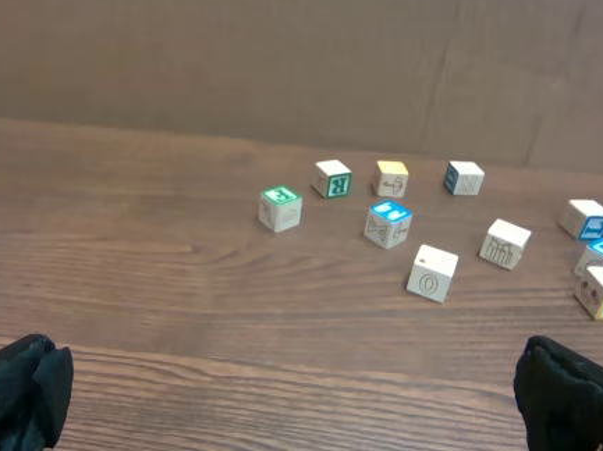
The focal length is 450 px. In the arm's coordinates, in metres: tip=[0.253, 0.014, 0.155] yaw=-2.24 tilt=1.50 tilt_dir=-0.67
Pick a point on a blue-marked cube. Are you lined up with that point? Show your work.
Blue-marked cube: at (390, 216)
Going straight down, the gripper lands: below the picture
Error right in the picture ≈ 0.115 m
Error up in the picture ≈ 0.288 m
Picture right, in the arm's axes = (cos(yaw), sin(yaw)) = (cos(-2.24), sin(-2.24)) = (-0.620, -0.784)
Picture up, in the arm's axes = (-sin(yaw), cos(yaw)) = (0.784, -0.620)
Move = error right × picture right + error up × picture up = 0.115 × (-0.620, -0.784) + 0.288 × (0.784, -0.620) = (0.154, -0.269) m
Target = tip + move = (0.253, 0.014) + (0.154, -0.269) = (0.407, -0.255) m
Length of the move = √(0.154² + (-0.269)²) = 0.310 m
Lined up (within 0.02 m)? 0.310 ≥ 0.02, so no
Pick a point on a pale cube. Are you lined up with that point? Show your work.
Pale cube: at (279, 201)
Going straight down, the gripper lands: below the picture
Error right in the picture ≈ 0.013 m
Error up in the picture ≈ 0.301 m
Picture right, in the arm's axes = (cos(yaw), sin(yaw)) = (cos(-2.24), sin(-2.24)) = (-0.620, -0.784)
Picture up, in the arm's axes = (-sin(yaw), cos(yaw)) = (0.784, -0.620)
Move = error right × picture right + error up × picture up = 0.013 × (-0.620, -0.784) + 0.301 × (0.784, -0.620) = (0.228, -0.197) m
Target = tip + move = (0.253, 0.014) + (0.228, -0.197) = (0.481, -0.183) m
Length of the move = √(0.228² + (-0.197)²) = 0.301 m
Lined up (within 0.02 m)? 0.301 ≥ 0.02, so no
